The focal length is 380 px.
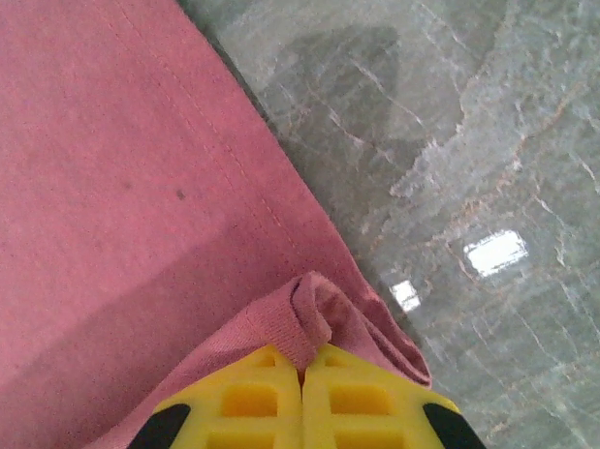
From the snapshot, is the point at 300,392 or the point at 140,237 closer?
the point at 300,392

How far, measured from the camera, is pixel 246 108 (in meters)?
0.110

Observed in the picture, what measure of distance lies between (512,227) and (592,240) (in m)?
0.025

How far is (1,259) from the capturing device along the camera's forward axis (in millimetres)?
132

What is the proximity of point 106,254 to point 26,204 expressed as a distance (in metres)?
0.031

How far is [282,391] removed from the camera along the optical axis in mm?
69

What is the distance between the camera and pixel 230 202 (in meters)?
0.120

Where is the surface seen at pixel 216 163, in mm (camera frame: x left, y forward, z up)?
(26, 116, 19)

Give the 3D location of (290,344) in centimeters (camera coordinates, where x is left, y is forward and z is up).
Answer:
(0.2, 8.3, -2.6)

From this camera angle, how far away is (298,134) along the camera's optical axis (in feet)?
0.371

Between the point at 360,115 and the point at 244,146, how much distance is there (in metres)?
0.035

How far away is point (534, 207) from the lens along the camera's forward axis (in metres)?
0.113

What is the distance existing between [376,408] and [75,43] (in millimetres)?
124

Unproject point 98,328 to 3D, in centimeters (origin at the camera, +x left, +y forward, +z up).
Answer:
(7.4, 13.9, -3.8)

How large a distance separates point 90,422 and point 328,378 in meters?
0.127

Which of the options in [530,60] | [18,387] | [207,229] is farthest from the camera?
[18,387]

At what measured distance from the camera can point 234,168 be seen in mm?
116

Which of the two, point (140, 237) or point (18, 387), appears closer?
point (140, 237)

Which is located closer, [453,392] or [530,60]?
[530,60]

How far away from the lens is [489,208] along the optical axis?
11.5 centimetres

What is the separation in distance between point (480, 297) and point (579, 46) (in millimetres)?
78

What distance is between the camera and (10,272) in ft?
0.438

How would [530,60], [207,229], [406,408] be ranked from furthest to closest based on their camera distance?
[207,229] > [530,60] > [406,408]
